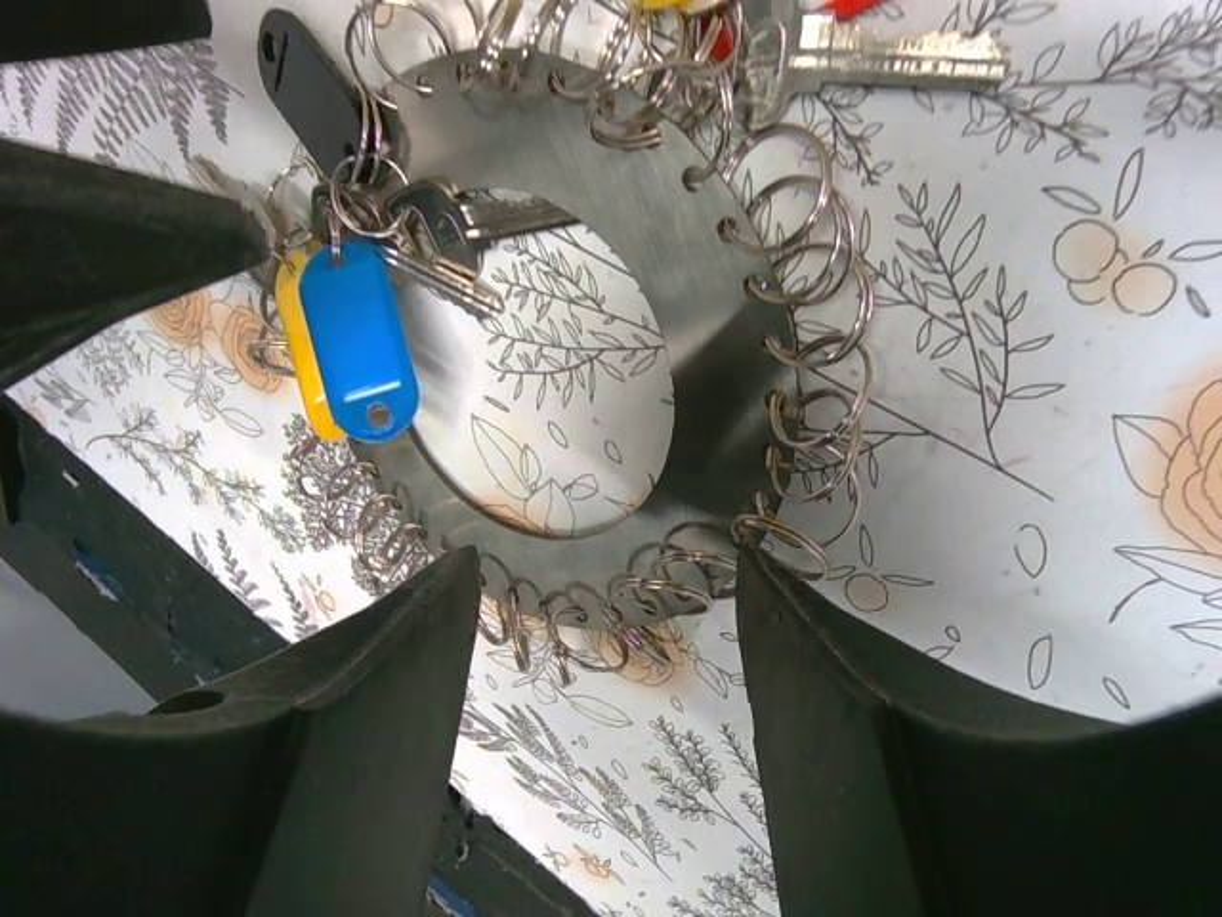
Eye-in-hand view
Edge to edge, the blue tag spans 0.8 inches.
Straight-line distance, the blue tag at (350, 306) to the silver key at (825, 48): 4.6 inches.
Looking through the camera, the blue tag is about 7.0 inches away.
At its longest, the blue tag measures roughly 1.7 inches.
